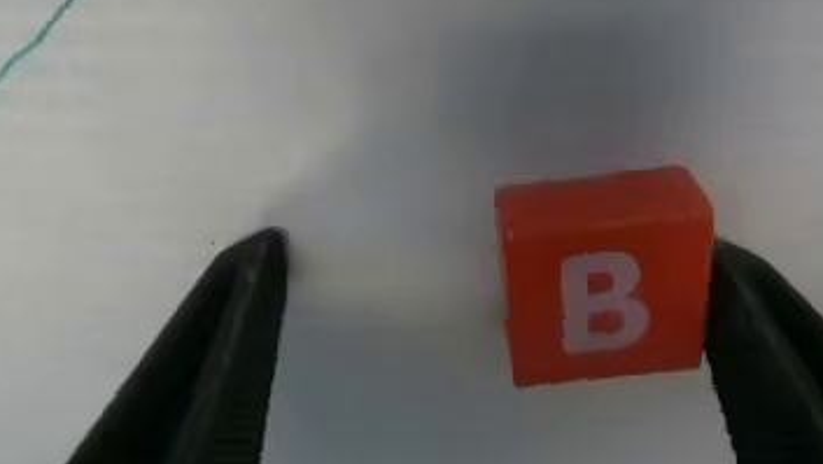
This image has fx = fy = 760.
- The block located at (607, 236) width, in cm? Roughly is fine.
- I'd put it at 3 cm.
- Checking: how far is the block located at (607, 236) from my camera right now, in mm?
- Its depth is about 106 mm.
